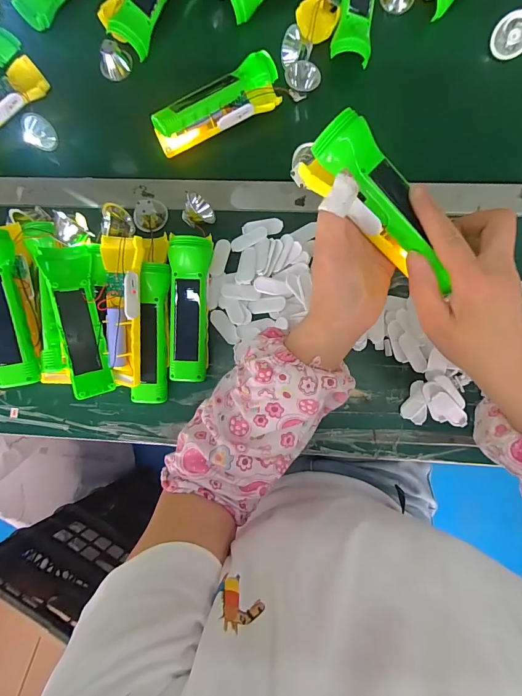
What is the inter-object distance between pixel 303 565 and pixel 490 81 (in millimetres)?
639

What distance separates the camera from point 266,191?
17.22 inches

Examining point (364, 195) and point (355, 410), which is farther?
point (355, 410)

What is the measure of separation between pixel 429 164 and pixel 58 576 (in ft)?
3.084

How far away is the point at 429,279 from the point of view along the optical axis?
0.272m

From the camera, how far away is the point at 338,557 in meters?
0.254

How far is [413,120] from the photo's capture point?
1.745 feet

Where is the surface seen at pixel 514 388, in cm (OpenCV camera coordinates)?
(19.7, 3.2, 27.1)

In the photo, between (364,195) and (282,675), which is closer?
(282,675)

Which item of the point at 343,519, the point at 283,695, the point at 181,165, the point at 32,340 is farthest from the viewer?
the point at 181,165

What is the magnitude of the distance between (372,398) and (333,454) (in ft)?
0.267

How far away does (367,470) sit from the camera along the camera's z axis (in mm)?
501

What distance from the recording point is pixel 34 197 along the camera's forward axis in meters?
0.461

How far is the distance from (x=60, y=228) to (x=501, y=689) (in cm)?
48.6

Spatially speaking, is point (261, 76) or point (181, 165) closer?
point (261, 76)

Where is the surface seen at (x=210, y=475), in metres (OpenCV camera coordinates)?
(-0.047, 0.118, 0.321)

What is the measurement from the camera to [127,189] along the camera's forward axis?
1.463 feet

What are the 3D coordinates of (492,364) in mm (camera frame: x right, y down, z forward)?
(177, 12, 265)

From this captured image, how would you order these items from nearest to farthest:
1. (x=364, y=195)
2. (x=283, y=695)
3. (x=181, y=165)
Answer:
(x=283, y=695) < (x=364, y=195) < (x=181, y=165)

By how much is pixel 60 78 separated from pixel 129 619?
0.636 meters

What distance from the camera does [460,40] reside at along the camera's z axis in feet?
1.541

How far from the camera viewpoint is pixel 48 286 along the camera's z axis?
35.4 centimetres

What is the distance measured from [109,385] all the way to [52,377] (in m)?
0.098
